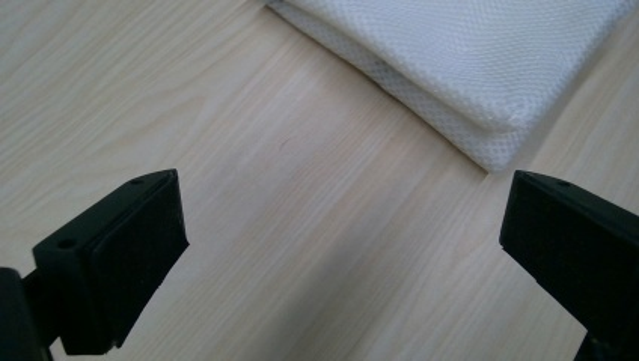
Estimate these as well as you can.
[INFO] the spot at [568, 69] distance from lens: 19 centimetres
[INFO] the spot at [149, 328] z-depth: 16 centimetres
[INFO] the spot at [359, 57] z distance from camera: 20 centimetres
[INFO] nearer the camera, the spot at [338, 301] or the spot at [611, 83]: the spot at [338, 301]
[INFO] the spot at [418, 155] observed depth: 19 centimetres
[INFO] true distance the spot at [486, 289] to the spot at [338, 301]: 8 centimetres
[INFO] d(the spot at [611, 83], the spot at [418, 155]): 14 centimetres
[INFO] depth reading for the spot at [486, 289]: 17 centimetres
